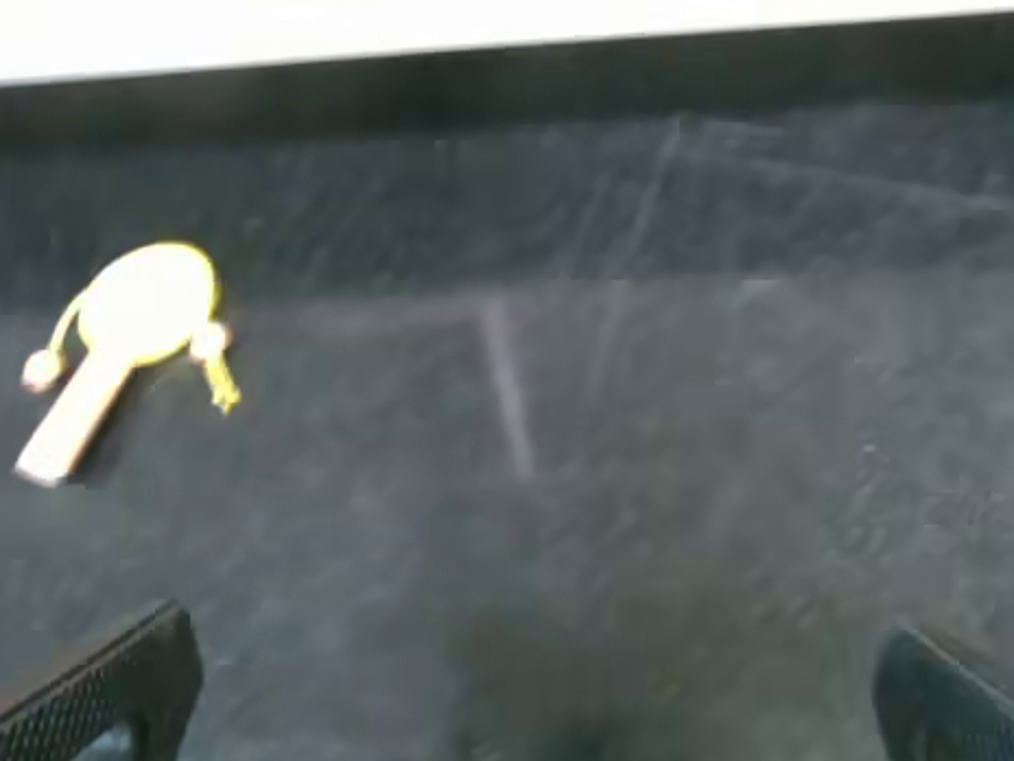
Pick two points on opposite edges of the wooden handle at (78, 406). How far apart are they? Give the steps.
Actual size ≈ 5.2 cm
Endpoints: (34, 481), (111, 354)
Size in pixels = √((111 − 34)² + (481 − 354)²) = 149 px
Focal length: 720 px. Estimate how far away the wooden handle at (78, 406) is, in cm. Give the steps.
Depth = focal length × actual size ÷ size in pixels = 720 × 5.2 ÷ 149 = 25.1 cm
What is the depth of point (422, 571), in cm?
23.6
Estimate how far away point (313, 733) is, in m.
0.216
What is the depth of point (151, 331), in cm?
27.7
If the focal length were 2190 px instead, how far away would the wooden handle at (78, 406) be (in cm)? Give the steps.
Depth = focal length × actual size ÷ size in pixels = 2190 × 5.2 ÷ 149 = 76.4 cm
